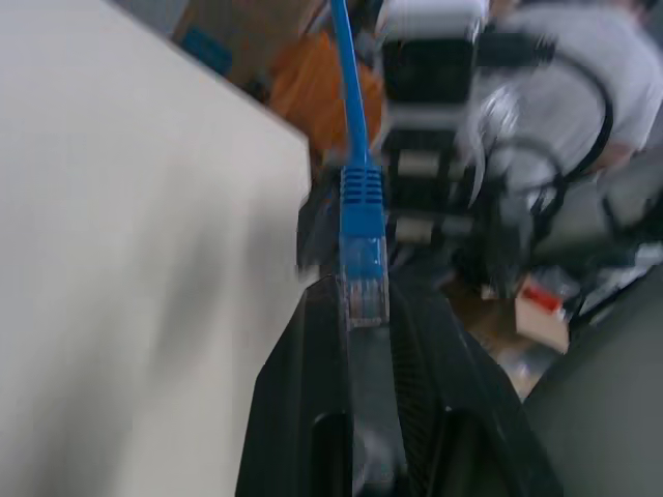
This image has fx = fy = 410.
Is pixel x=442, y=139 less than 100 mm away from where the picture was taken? No.
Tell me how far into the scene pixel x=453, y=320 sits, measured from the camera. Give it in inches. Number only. 2.9
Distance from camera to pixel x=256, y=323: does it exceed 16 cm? Yes.
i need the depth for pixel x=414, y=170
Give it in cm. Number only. 21.2
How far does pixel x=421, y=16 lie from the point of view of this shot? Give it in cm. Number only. 16.8
